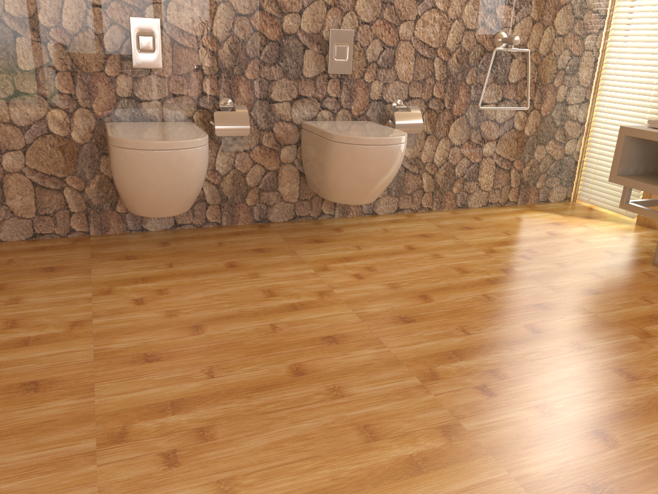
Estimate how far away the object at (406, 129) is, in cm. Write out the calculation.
Edges: (407, 122), (407, 147)
Actual size ≈ 12.8 cm
Apparent size = 147 - 122 = 25 px
Focal length ≈ 570 px
Depth = focal length × actual size / apparent size = 570 × 12.8 / 25 = 291.8 cm
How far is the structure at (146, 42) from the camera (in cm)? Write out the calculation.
Edges: (144, 17), (147, 68)
Actual size ≈ 21.0 cm
Apparent size = √((147 - 144)² + (68 - 17)²) = 51 px
Depth = focal length × actual size / apparent size = 570 × 21.0 / 51 = 234.7 cm
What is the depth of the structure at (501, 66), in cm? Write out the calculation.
Edges: (503, 32), (501, 109)
Actual size ≈ 40.9 cm
Apparent size = √((503 - 501)² + (109 - 32)²) = 77 px
Depth = focal length × actual size / apparent size = 570 × 40.9 / 77 = 302.8 cm
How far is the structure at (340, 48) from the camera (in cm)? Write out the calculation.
Edges: (342, 29), (339, 74)
Actual size ≈ 21.2 cm
Apparent size = √((342 - 339)² + (74 - 29)²) = 45 px
Depth = focal length × actual size / apparent size = 570 × 21.2 / 45 = 268.5 cm
